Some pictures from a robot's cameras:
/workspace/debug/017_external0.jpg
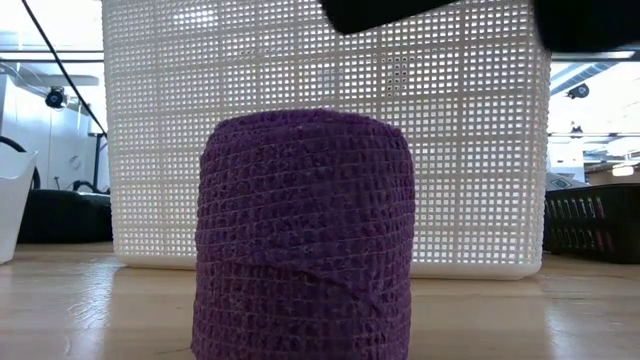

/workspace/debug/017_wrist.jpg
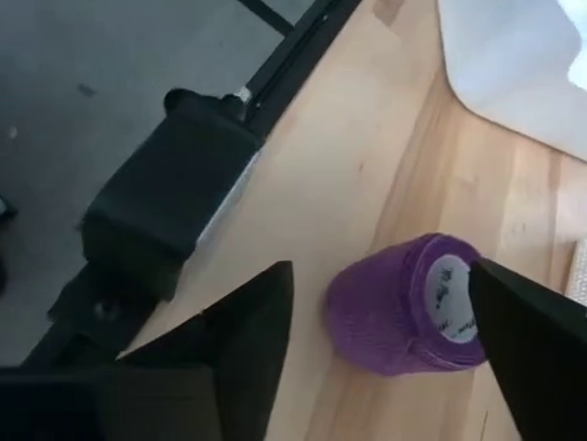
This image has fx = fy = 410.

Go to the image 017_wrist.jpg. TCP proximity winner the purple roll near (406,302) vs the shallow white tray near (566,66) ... The purple roll
